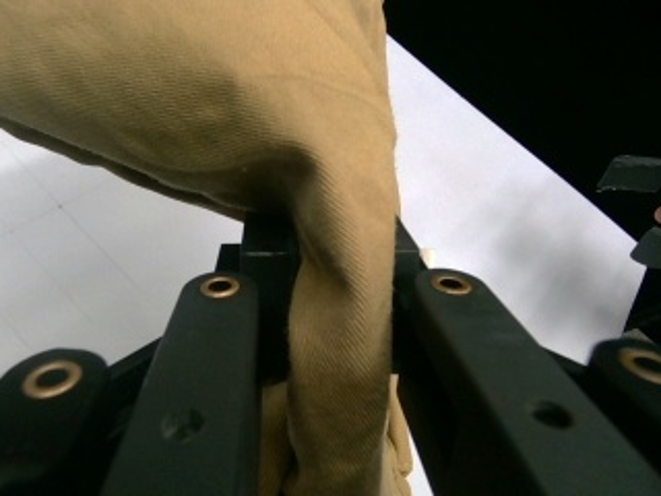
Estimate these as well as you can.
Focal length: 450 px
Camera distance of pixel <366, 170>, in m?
0.085 m.
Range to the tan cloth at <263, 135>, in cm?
7.8 cm.
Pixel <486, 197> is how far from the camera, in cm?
42.7 cm.
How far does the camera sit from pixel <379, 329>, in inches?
3.2 in.
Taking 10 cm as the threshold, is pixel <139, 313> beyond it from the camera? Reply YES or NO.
YES.
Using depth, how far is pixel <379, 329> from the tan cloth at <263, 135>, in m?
0.040 m.
